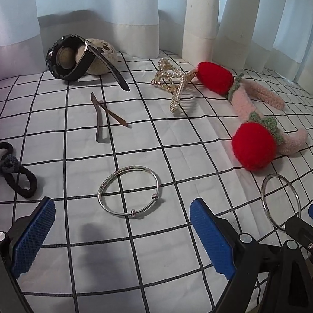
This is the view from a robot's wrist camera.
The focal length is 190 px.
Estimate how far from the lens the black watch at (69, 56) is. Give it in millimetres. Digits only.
213

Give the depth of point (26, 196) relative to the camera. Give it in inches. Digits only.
4.9

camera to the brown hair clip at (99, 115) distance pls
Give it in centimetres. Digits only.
19.7

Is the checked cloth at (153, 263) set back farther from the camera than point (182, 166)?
no

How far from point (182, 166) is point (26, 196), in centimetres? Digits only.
14.2

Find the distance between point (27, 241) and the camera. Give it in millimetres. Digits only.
62

